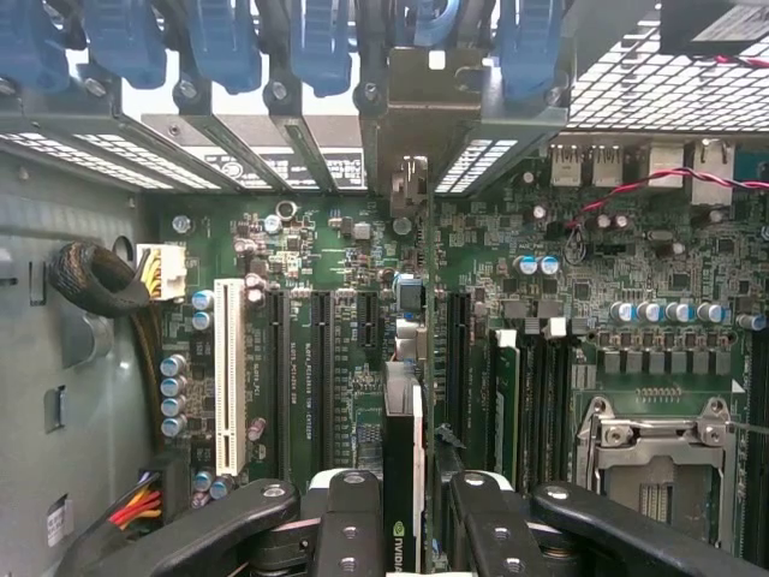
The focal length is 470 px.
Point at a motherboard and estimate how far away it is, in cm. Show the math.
Position in the image: (591, 360)
Opposite edges: (164, 313), (756, 366)
Size in pixels = √((756 − 164)² + (366 − 313)²) = 594 px
Actual size ≈ 27.7 cm
Depth = focal length × actual size ÷ size in pixels = 470 × 27.7 ÷ 594 = 21.9 cm
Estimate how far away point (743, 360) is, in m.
0.219
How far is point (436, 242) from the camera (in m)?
0.216
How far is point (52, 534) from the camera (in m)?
0.157
